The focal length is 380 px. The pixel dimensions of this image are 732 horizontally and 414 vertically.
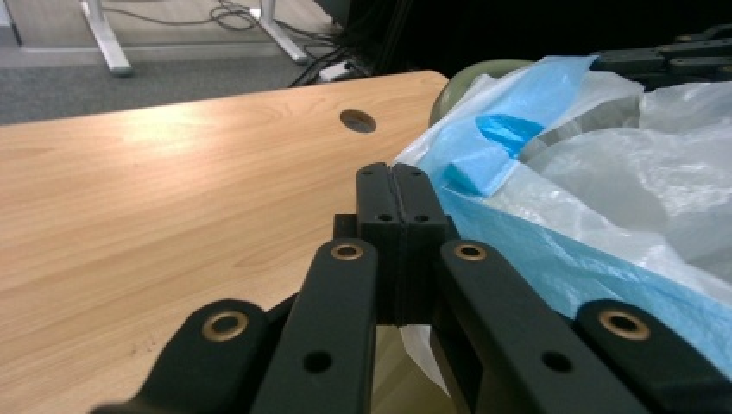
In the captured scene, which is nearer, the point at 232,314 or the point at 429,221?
the point at 232,314

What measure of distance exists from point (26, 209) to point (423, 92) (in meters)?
0.498

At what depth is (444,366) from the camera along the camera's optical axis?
77 mm

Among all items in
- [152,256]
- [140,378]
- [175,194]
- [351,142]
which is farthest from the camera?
[351,142]

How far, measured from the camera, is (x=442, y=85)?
0.623 metres

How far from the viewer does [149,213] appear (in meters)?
0.299

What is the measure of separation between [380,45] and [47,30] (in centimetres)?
129.1

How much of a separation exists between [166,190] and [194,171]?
3.3 cm

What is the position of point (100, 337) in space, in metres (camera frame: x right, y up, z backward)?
(-0.164, -0.081, -0.231)

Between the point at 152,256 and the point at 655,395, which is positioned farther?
the point at 152,256

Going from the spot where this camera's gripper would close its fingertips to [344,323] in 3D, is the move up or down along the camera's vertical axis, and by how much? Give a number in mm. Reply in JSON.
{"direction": "down", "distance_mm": 23}

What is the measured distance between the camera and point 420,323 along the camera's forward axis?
0.302 feet

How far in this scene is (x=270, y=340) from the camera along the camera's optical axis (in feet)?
0.203

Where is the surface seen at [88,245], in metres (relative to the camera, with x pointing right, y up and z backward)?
(-0.199, -0.028, -0.267)

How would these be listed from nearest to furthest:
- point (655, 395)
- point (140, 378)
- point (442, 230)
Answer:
point (655, 395), point (442, 230), point (140, 378)

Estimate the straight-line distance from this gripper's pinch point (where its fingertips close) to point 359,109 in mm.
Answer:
412

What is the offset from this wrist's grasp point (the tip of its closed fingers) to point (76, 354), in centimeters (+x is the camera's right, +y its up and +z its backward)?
(-17.7, -9.2, -11.3)

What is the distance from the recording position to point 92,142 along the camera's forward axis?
1.081ft

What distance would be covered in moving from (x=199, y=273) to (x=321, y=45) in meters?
1.906

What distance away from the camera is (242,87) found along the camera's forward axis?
1531mm

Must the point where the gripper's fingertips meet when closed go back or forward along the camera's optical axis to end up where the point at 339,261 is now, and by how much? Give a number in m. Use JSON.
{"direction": "back", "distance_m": 0.033}

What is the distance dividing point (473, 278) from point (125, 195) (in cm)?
31.9

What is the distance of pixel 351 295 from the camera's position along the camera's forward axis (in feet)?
0.211

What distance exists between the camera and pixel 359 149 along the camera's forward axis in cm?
44.0

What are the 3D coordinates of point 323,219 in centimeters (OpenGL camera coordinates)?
(-3.9, -1.2, -34.9)

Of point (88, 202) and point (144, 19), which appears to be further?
point (144, 19)

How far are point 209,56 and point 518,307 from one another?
182.0 cm
